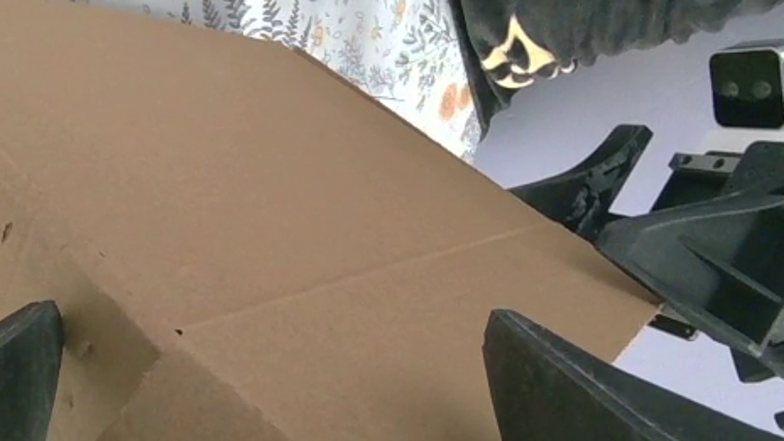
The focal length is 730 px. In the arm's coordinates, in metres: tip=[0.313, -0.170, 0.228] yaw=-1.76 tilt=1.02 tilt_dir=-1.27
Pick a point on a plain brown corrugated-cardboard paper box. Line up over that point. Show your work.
Plain brown corrugated-cardboard paper box: at (119, 163)
Going straight down, the gripper lands at: (278, 311)
Gap right in the image ≈ 0.013 m, ignoring height (the point only appears left of the landing spot because of the viewpoint)
Gap up in the image ≈ 0.015 m
Image right, in the arm's axes = (cos(yaw), sin(yaw)) = (cos(-1.76), sin(-1.76)) = (-0.188, -0.982)
Image up, in the arm's axes = (-sin(yaw), cos(yaw)) = (0.982, -0.188)
Move = gap right × image right + gap up × image up = 0.013 × (-0.188, -0.982) + 0.015 × (0.982, -0.188) = (0.012, -0.016) m
New position = tip + move = (0.313, -0.170) + (0.012, -0.016) = (0.325, -0.186) m
Length of the move = √(0.012² + (-0.016)²) = 0.02000 m
Lined up before the move (within 0.02 m)? 0.02000 ≥ 0.02, so no
